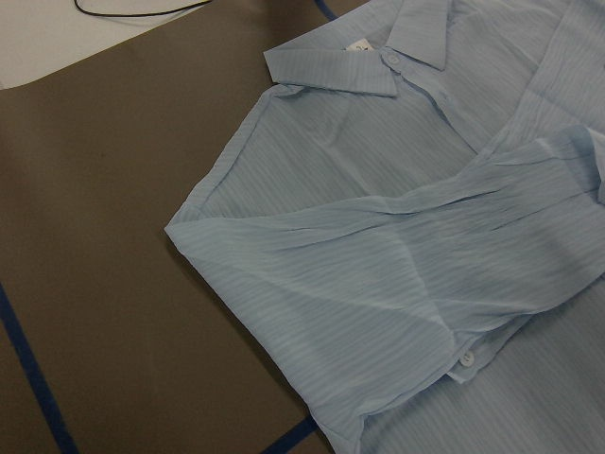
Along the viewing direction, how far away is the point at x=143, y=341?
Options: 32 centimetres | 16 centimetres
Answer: 32 centimetres
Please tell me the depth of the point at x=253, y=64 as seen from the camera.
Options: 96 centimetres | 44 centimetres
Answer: 44 centimetres
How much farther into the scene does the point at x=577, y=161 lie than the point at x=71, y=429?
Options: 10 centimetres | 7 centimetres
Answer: 10 centimetres
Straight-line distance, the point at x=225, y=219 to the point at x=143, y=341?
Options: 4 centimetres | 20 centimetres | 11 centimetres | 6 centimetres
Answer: 11 centimetres
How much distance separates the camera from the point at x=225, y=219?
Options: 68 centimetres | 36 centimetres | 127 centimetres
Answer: 36 centimetres
